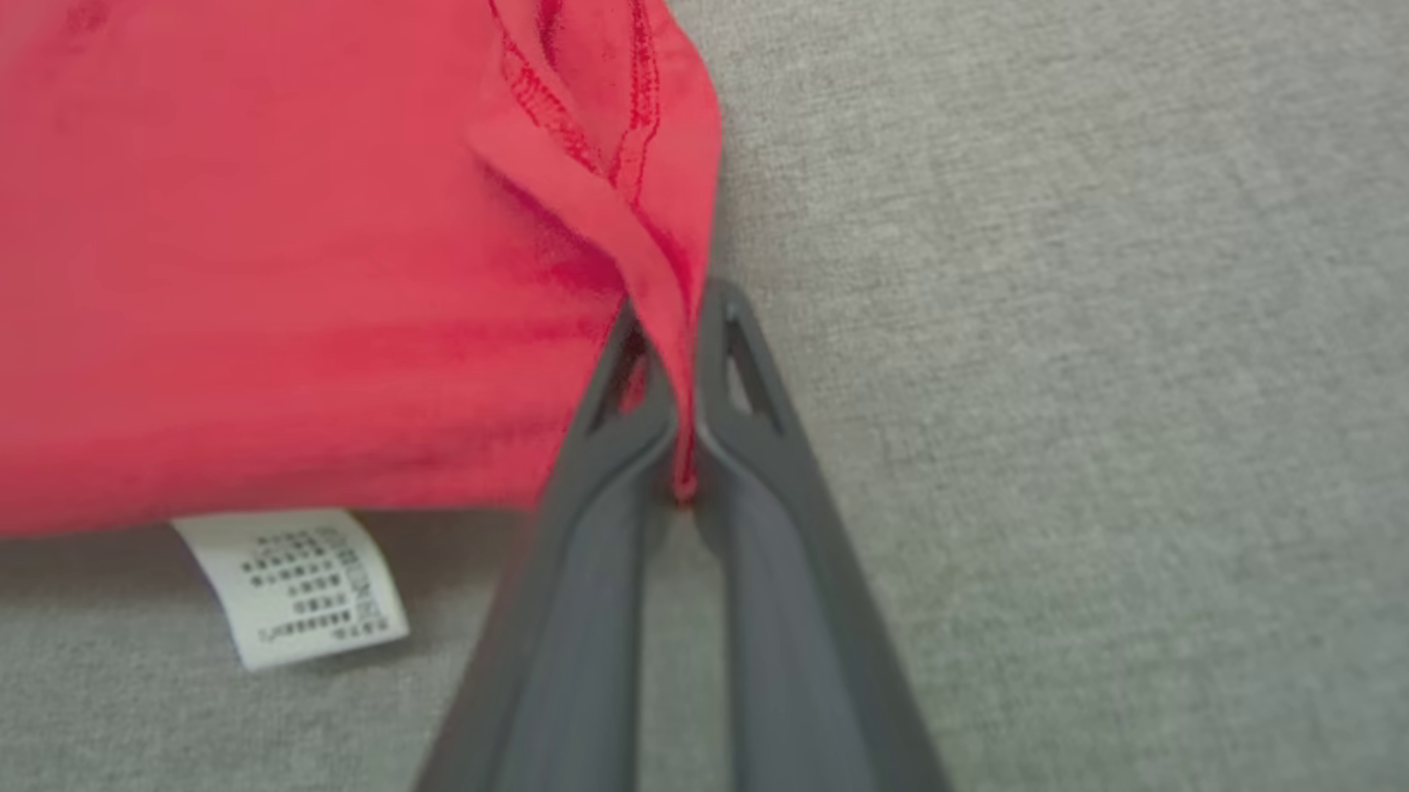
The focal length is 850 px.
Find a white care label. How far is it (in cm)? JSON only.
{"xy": [296, 571], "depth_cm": 12.7}
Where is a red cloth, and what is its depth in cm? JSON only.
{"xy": [167, 227], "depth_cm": 18.2}
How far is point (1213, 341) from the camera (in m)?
0.13
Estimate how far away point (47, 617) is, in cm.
14.1
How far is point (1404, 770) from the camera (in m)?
0.09
